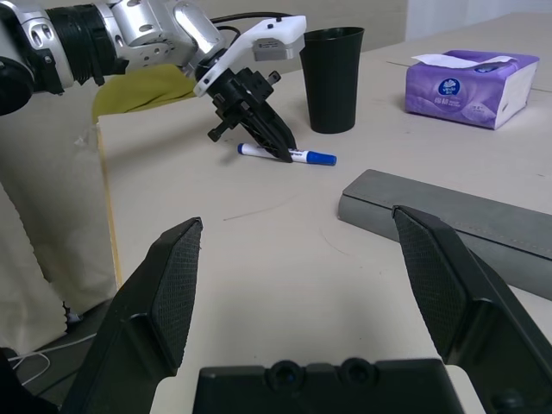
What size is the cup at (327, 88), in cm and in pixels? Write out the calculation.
Physical span ~ 13.6 cm
Opposite edges: (323, 133), (333, 28)
Apparent span = sqrt((333 - 323)**2 + (133 - 28)**2) = 105 px
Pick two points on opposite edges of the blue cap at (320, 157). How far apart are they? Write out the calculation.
Physical span ~ 3.5 cm
Opposite edges: (306, 157), (336, 159)
Apparent span = sqrt((336 - 306)**2 + (159 - 157)**2) = 30 px
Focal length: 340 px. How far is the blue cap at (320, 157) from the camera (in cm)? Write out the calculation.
Distance = focal length * physical span / apparent span = 340 * 3.5 / 30 = 39.7 cm
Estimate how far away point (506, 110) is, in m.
0.401
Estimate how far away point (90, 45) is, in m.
0.310
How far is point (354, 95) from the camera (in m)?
0.437
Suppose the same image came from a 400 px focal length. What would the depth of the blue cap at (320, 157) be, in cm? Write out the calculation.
Distance = focal length * physical span / apparent span = 400 * 3.5 / 30 = 46.7 cm
